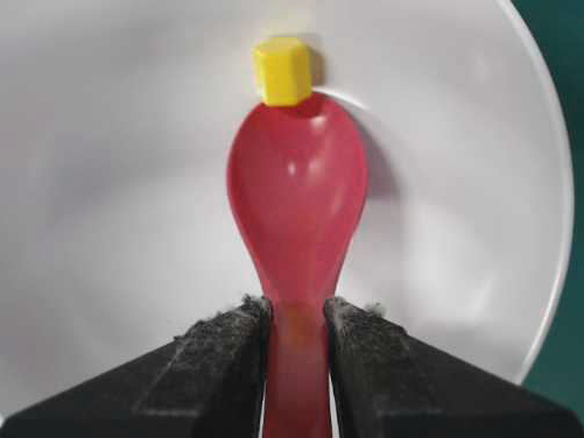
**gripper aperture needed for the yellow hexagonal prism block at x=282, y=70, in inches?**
roughly 0.6 inches

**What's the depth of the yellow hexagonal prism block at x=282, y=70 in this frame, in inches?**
roughly 7.8 inches

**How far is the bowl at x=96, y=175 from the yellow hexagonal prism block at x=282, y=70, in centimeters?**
roughly 6.4 centimeters

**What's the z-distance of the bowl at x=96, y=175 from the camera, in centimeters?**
roughly 22.0 centimeters

